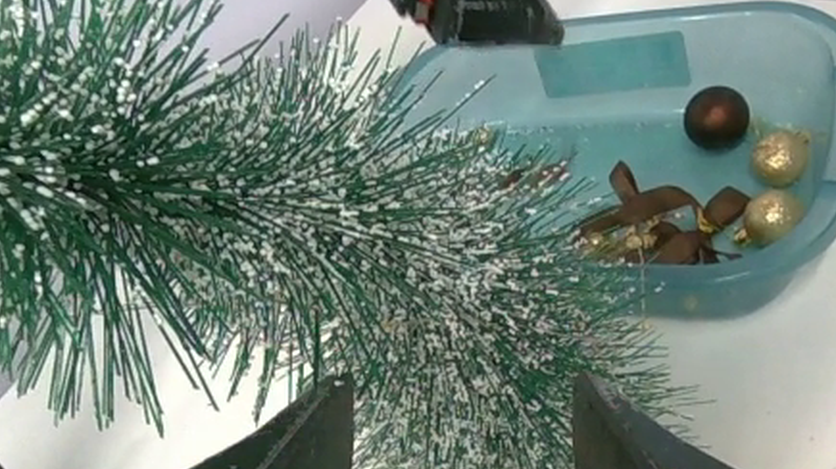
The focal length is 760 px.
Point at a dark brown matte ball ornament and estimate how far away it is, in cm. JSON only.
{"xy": [715, 118], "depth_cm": 55.7}
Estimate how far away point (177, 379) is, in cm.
65.4
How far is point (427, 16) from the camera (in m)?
0.44
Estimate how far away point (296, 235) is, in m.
0.15
